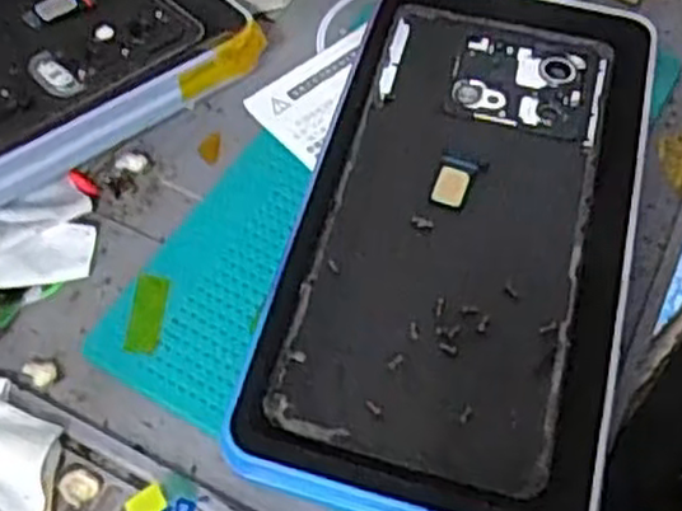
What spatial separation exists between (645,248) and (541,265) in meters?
0.04

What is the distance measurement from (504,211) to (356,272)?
5.0 cm

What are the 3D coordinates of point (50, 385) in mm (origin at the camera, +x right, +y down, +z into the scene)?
(-84, 38, 274)

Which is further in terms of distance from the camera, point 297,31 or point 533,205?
point 297,31

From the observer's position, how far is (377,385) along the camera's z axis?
0.863ft

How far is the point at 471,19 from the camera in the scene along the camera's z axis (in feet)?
1.08

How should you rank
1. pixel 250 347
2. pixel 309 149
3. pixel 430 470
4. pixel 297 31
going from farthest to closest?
pixel 297 31, pixel 309 149, pixel 250 347, pixel 430 470

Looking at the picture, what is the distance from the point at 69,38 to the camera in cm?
29.9

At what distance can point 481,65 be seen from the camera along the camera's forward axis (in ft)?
1.06

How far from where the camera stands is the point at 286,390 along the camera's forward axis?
26.2 centimetres

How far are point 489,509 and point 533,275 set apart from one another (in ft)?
0.24

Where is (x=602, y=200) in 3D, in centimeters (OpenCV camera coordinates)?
(8.0, -1.7, 29.4)

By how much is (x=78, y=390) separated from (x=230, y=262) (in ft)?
0.19

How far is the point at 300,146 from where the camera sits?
31.5 cm

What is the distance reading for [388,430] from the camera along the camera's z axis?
0.26m

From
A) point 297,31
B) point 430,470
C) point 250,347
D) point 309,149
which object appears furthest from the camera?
point 297,31

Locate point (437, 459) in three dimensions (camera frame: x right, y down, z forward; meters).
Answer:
(0.025, 0.053, 0.254)

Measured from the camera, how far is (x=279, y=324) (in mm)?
271

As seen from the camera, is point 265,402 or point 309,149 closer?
point 265,402

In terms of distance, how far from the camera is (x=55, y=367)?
27.6cm

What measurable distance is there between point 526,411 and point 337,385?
51 mm

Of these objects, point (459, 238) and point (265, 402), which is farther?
point (459, 238)

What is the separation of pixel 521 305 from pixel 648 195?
0.07 m
